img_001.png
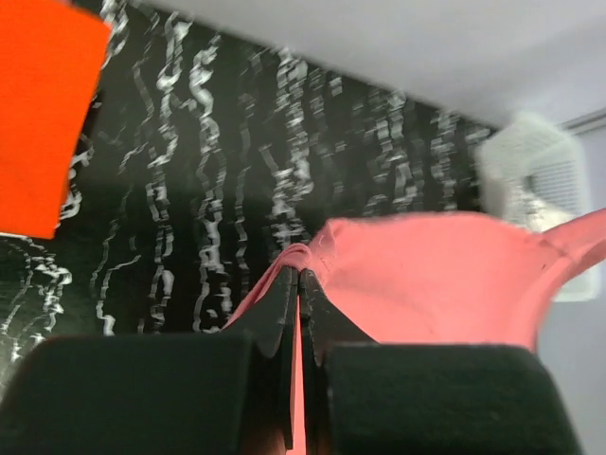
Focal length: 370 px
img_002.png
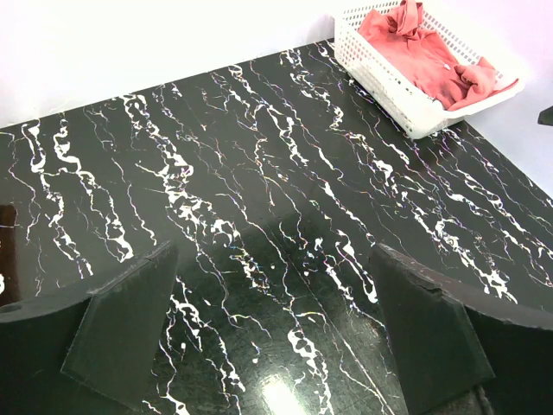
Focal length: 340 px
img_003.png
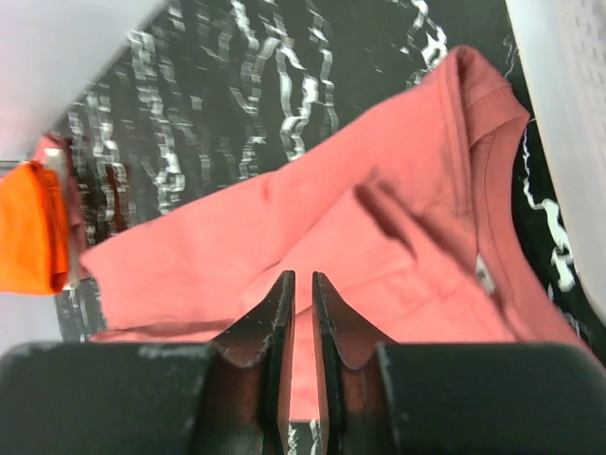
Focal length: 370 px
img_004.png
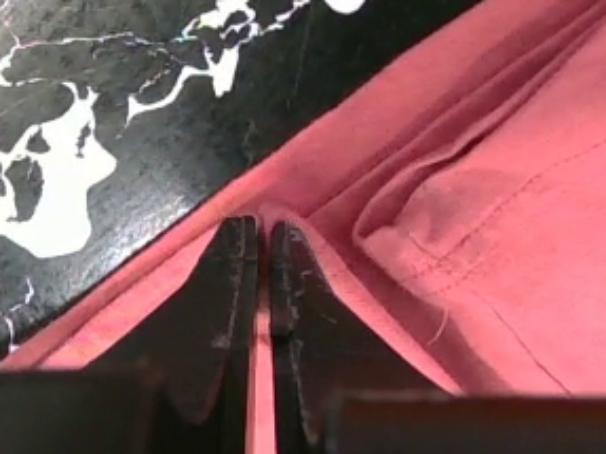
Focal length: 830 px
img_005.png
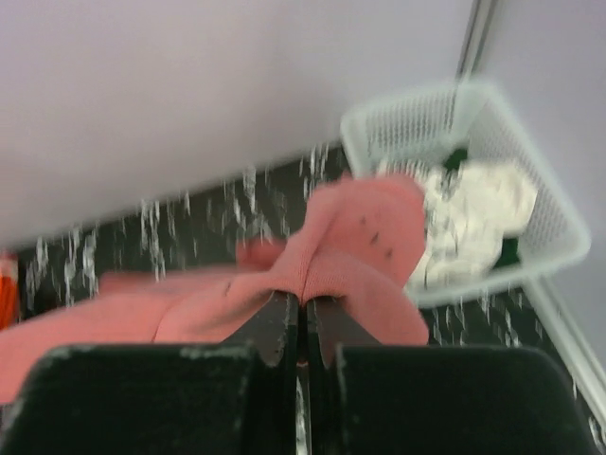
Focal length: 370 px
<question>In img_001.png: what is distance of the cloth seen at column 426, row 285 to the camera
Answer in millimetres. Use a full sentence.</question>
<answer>The distance from the camera to the cloth seen at column 426, row 285 is 304 mm.</answer>
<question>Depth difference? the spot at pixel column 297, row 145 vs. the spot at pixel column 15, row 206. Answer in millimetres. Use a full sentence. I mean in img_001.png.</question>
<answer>The range offset of the spot at pixel column 297, row 145 beyond the spot at pixel column 15, row 206 is 244 mm.</answer>
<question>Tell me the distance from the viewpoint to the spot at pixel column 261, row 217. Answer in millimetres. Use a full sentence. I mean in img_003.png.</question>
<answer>The distance from the camera to the spot at pixel column 261, row 217 comes out to 354 mm.</answer>
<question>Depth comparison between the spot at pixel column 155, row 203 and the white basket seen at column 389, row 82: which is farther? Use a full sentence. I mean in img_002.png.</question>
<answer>Between the white basket seen at column 389, row 82 and the spot at pixel column 155, row 203, the one that lies farther from the camera is the white basket seen at column 389, row 82.</answer>
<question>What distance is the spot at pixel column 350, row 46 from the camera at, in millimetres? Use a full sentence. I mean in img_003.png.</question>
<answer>The spot at pixel column 350, row 46 sits 283 mm from the camera.</answer>
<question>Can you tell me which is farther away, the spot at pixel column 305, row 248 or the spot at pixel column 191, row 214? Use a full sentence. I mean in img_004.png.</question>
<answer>Of the spot at pixel column 305, row 248 and the spot at pixel column 191, row 214, the camera is farther from the spot at pixel column 191, row 214.</answer>
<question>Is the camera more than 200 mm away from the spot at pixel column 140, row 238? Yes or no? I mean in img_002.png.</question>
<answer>yes</answer>
